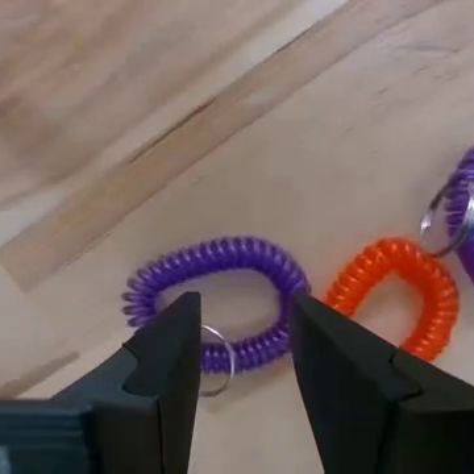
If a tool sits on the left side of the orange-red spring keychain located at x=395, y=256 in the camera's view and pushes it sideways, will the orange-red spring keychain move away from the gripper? yes
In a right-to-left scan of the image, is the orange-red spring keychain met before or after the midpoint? before
